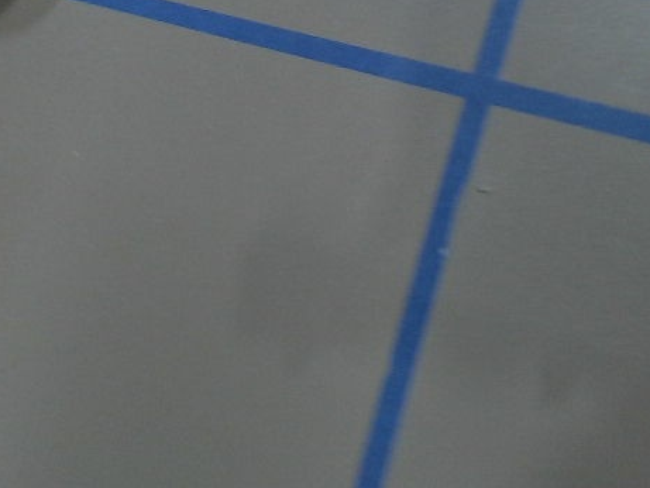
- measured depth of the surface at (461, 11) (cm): 25
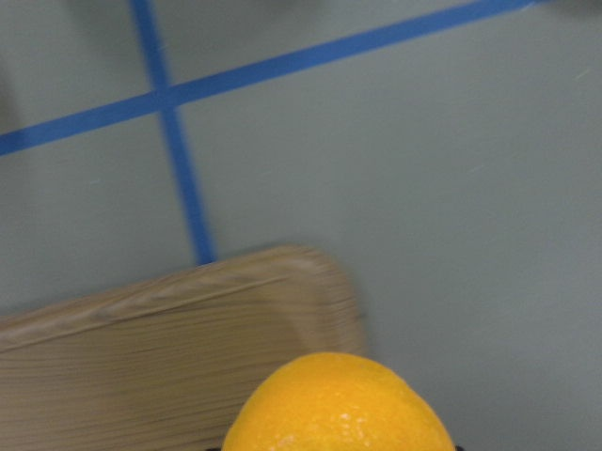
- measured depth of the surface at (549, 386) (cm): 22
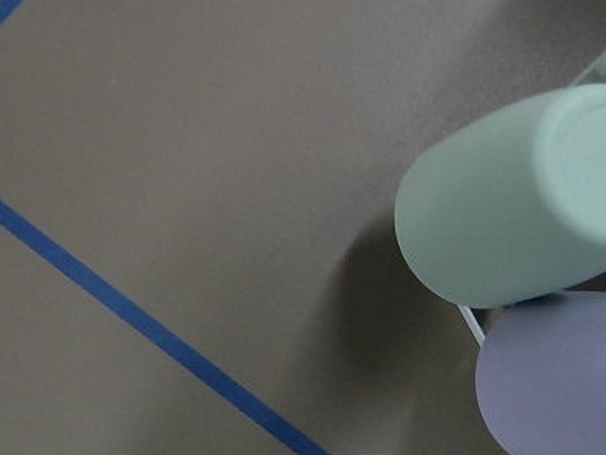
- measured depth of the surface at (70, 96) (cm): 38
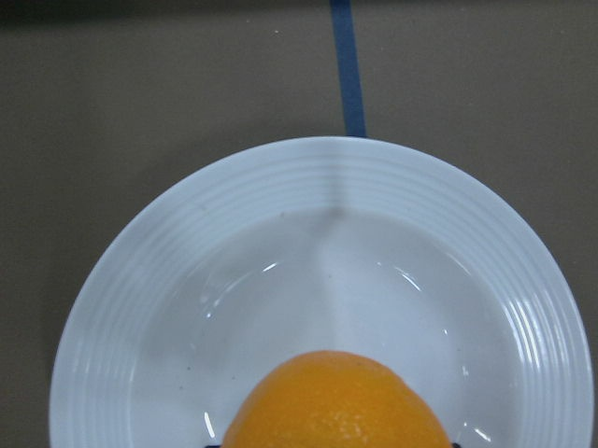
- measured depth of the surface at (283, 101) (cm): 21
